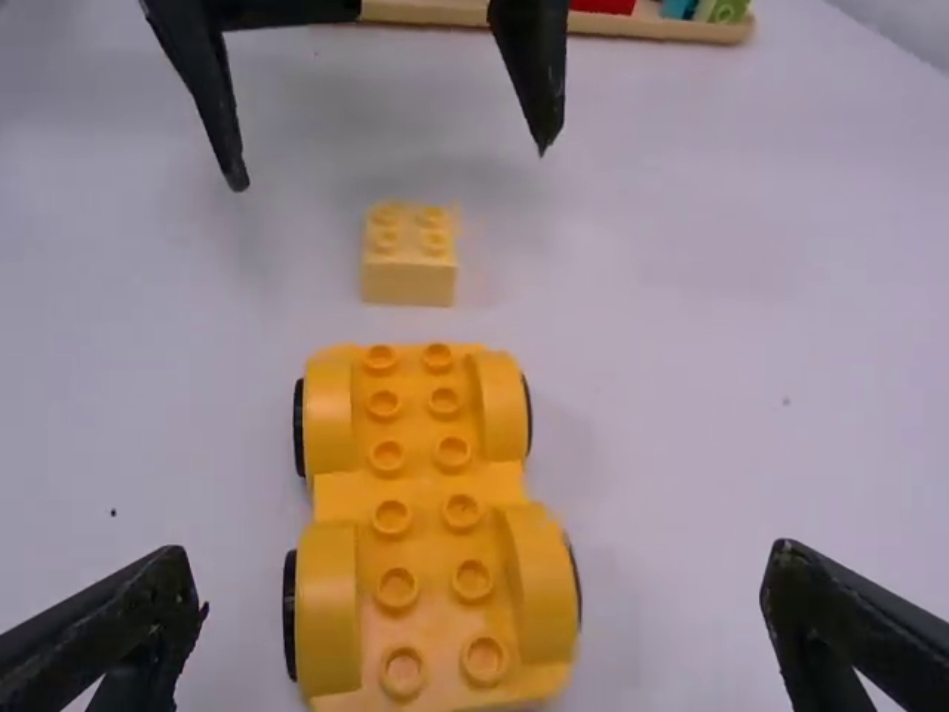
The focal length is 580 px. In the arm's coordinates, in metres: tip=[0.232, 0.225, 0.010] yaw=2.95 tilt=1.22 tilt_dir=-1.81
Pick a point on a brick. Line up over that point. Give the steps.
Brick: pixel (409, 254)
Going straight down, the gripper lands at: (461, 638)
Error right in the image ≈ -0.021 m
Error up in the image ≈ 0.125 m
Image right, in the arm's axes = (cos(yaw), sin(yaw)) = (cos(2.95), sin(2.95)) = (-0.982, 0.190)
Image up, in the arm's axes = (-sin(yaw), cos(yaw)) = (-0.190, -0.982)
Move = error right × image right + error up × image up = -0.021 × (-0.982, 0.190) + 0.125 × (-0.190, -0.982) = (-0.003, -0.127) m
Goal = tip + move = (0.232, 0.225) + (-0.003, -0.127) = (0.229, 0.098) m
Distance to move = √((-0.003)² + (-0.127)²) = 0.127 m
Lined up before moving (within 0.02 m)? 0.127 ≥ 0.02, so no
